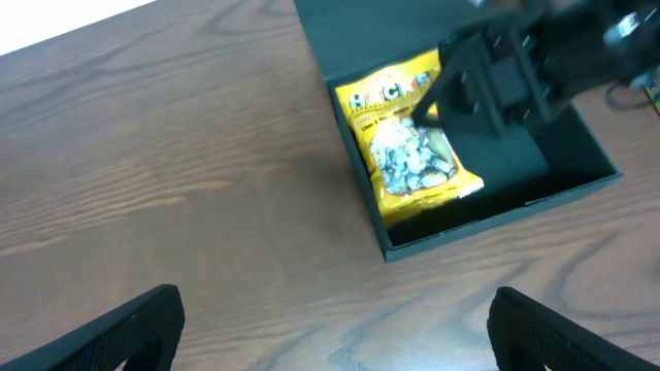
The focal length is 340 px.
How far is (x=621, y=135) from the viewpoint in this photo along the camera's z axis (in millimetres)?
353

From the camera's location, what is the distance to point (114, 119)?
1.523 feet

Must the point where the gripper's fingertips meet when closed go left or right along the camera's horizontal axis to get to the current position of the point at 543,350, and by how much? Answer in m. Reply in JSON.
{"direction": "right", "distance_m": 0.046}

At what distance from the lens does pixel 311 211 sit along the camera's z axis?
379 mm

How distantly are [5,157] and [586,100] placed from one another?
758mm

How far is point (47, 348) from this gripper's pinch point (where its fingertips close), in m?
0.062

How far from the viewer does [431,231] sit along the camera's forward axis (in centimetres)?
35.1

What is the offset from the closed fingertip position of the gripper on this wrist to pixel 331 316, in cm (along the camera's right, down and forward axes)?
(-0.1, 10.0, 24.6)

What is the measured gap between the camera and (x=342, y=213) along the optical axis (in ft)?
1.223

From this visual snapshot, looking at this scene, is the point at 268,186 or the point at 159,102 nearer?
the point at 268,186

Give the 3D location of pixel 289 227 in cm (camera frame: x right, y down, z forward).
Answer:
(-4.9, 4.6, 37.8)

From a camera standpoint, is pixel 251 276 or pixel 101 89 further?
pixel 101 89

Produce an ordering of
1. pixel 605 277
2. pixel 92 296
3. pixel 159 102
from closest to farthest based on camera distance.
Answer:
pixel 605 277
pixel 92 296
pixel 159 102

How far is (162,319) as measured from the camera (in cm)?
8.5

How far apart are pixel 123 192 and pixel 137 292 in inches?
5.11

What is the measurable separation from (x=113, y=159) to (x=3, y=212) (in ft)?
0.538

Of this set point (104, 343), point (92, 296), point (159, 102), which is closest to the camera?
point (104, 343)

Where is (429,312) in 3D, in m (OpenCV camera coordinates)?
(0.095, 0.125, 0.329)

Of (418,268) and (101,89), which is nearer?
(418,268)

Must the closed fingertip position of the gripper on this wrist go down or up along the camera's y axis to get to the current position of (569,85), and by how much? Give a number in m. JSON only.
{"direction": "up", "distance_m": 0.095}

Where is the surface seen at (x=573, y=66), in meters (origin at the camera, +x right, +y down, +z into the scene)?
(0.139, -0.069, 0.191)

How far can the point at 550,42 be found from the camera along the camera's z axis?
0.646 ft

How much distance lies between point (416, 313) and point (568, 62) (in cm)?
24.8

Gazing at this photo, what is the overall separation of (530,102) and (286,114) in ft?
0.939

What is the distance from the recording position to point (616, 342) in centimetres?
29.6

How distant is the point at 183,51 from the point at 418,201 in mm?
400

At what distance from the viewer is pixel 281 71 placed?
17.61 inches
